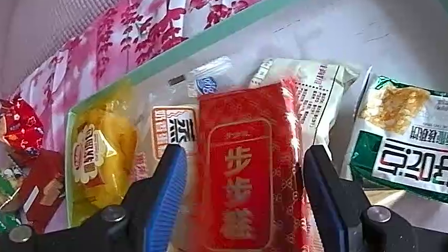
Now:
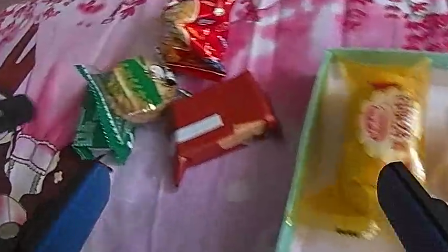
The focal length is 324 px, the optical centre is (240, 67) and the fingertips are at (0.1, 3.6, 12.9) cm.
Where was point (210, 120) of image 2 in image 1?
[34, 192]
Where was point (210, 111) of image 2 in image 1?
[32, 186]
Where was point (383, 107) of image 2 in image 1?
[80, 143]
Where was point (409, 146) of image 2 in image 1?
[95, 165]
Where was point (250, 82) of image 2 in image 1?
[44, 156]
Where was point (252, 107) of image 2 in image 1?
[48, 173]
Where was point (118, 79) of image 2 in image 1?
out of view
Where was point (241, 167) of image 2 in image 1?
[65, 212]
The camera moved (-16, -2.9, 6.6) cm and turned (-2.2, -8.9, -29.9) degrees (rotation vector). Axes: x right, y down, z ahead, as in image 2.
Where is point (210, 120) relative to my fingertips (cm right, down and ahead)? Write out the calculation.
In image 1: (34, 192)
Lens distortion: too large to triangulate
Depth: about 19.9 cm
Right of the camera = (x - centre x) * depth / focal length = (210 - 240) * 19.9 / 324 = -1.8 cm
Down from the camera = (y - centre y) * depth / focal length = (120 - 67) * 19.9 / 324 = 3.3 cm
Offset = (right, down, depth) - fingertips = (-1.8, 3.3, 19.9) - (0.1, 3.6, 12.9) = (-1.9, -0.3, 7.0) cm
Would the fingertips close on that exact spot? no
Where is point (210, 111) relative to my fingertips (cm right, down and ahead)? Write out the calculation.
In image 1: (32, 186)
Lens distortion: too large to triangulate
Depth: about 20.3 cm
Right of the camera = (x - centre x) * depth / focal length = (210 - 240) * 20.3 / 324 = -1.9 cm
Down from the camera = (y - centre y) * depth / focal length = (111 - 67) * 20.3 / 324 = 2.8 cm
Offset = (right, down, depth) - fingertips = (-1.9, 2.8, 20.3) - (0.1, 3.6, 12.9) = (-2.0, -0.8, 7.4) cm
Would the fingertips close on that exact spot? no
